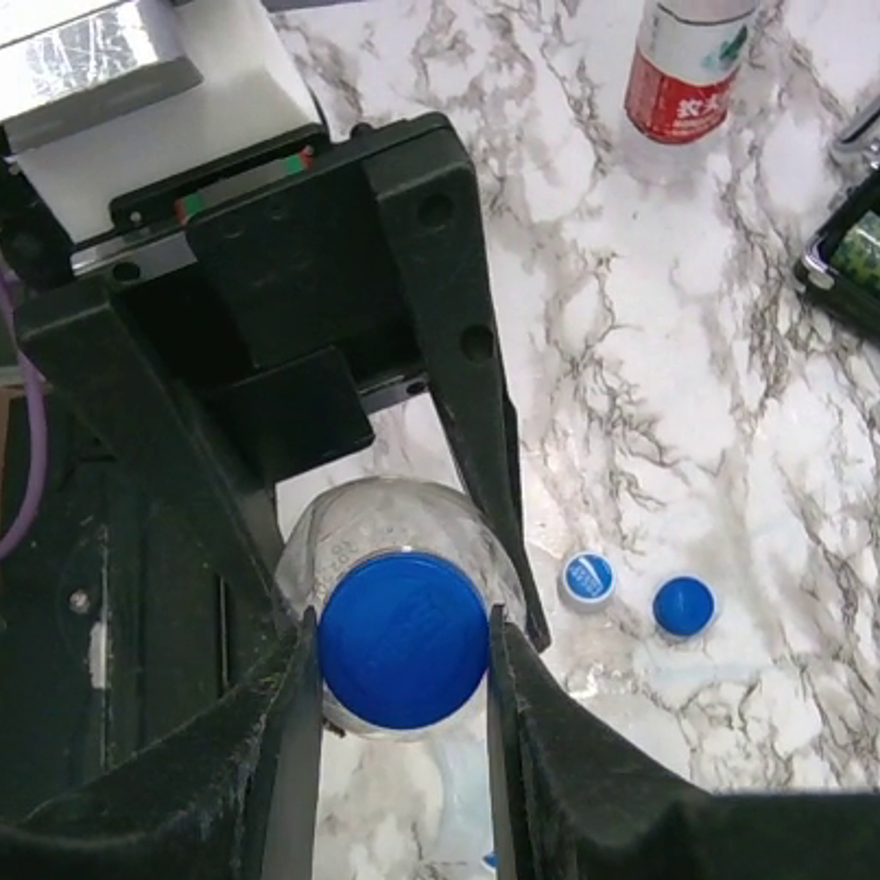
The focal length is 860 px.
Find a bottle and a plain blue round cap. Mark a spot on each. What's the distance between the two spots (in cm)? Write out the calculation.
Bottle: at (691, 44), depth: about 44.7 cm
Plain blue round cap: at (405, 623), depth: about 14.2 cm
Gap across the image: about 30.3 cm
Depth gap = 44.7 - 14.2 = 30.5 cm
Total distance = sqrt(gap across the image^2 + depth gap^2) = sqrt(30.3^2 + 30.5^2) = 43.0 cm
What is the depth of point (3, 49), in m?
0.126
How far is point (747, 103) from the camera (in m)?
0.575
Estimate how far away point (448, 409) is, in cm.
20.1
